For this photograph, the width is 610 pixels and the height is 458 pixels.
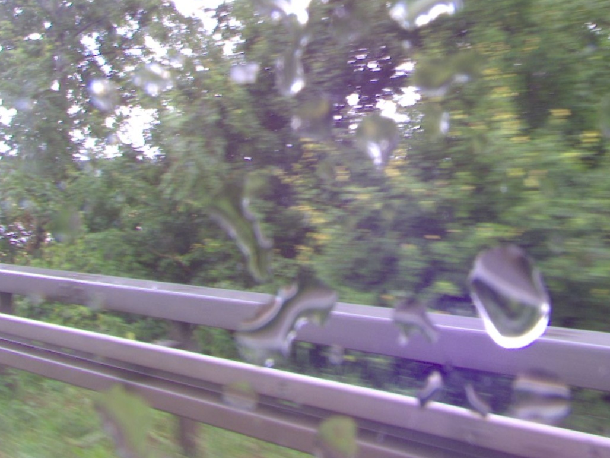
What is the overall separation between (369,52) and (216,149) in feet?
6.20

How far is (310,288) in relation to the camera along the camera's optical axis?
6.27m

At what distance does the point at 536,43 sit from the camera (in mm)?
4484

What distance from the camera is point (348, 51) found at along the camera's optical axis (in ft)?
19.4

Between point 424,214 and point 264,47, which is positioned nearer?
point 424,214

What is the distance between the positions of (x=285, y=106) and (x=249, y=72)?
1.79ft

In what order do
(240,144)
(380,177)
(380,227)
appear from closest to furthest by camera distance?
(380,177)
(380,227)
(240,144)

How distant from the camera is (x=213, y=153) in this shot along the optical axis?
6.26m

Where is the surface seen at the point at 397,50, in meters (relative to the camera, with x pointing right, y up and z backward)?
(0.94, 1.73, -5.74)

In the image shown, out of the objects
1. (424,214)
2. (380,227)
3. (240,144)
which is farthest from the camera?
(240,144)

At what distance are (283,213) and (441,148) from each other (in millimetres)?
2097

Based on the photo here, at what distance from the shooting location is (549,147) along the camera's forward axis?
458cm

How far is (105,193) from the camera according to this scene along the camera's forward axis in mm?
7843

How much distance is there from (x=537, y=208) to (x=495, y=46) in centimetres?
168

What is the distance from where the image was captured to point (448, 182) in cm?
501

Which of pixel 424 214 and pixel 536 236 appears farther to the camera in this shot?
pixel 424 214

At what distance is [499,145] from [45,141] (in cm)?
690

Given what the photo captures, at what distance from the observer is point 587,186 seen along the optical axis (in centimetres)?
430

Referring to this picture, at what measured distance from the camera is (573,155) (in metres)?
4.10

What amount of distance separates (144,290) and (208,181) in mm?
2475

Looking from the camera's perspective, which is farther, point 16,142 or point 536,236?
point 16,142

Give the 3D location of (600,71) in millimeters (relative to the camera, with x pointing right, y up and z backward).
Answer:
(2581, 1321, -4754)

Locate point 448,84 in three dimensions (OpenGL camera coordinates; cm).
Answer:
(131, 127, -514)
